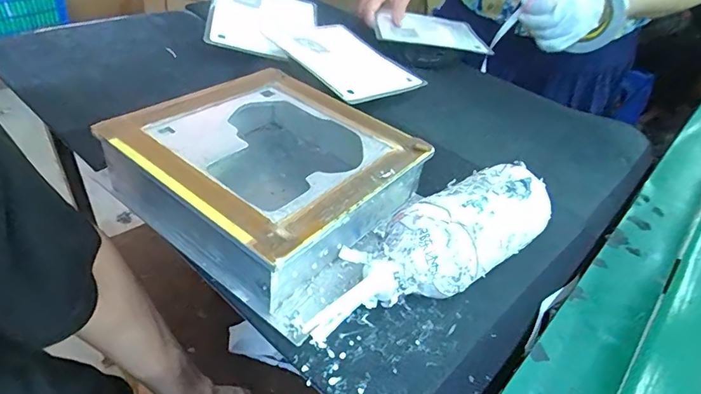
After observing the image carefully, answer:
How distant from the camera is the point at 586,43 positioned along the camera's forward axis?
0.625 m

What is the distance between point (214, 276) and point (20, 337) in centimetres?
12.4

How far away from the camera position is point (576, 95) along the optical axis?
80.1 centimetres

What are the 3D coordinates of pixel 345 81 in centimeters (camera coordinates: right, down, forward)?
(-0.7, -16.9, 65.4)

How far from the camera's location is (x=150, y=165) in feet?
1.083

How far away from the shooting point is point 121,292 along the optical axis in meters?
0.408

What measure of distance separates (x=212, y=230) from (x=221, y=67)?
33.8 cm

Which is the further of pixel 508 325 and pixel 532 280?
pixel 532 280

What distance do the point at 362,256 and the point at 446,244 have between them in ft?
0.271

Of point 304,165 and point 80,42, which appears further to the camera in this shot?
point 80,42

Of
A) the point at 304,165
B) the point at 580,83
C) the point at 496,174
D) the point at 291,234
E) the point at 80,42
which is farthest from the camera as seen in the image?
the point at 580,83

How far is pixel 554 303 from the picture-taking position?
14.67 inches

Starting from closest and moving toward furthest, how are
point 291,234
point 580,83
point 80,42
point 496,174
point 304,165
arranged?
point 291,234, point 496,174, point 304,165, point 80,42, point 580,83

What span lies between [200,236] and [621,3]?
60.4 cm

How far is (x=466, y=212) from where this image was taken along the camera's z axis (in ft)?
1.053

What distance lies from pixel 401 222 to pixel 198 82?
34.7cm

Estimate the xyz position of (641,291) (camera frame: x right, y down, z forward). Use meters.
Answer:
(0.220, 0.071, 0.339)

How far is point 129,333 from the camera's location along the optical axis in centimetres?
42.1

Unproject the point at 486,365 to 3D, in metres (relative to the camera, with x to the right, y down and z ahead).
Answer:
(0.095, 0.118, 0.315)

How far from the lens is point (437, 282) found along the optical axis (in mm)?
310

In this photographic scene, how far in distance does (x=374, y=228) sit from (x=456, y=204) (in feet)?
0.301

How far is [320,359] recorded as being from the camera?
0.294 meters

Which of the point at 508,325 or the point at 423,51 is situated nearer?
the point at 508,325
